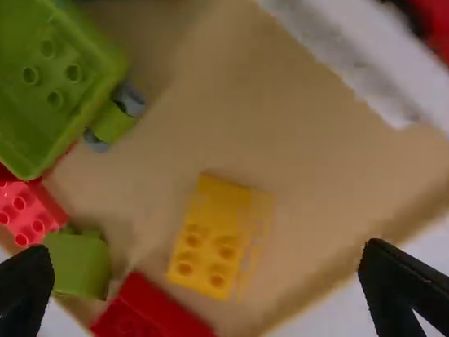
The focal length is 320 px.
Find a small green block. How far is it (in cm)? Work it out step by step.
Pixel: (80, 264)
Edges: (77, 233), (77, 296)
Size in the image = 296 − 233 = 63 px
Real size ≈ 3.3 cm
Distance = focal length × real size / size in the image = 320 × 3.3 / 63 = 16.8 cm
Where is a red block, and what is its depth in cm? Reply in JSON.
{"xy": [150, 313], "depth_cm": 17.4}
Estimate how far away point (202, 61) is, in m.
0.158
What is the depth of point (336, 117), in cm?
15.1
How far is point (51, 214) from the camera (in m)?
0.182
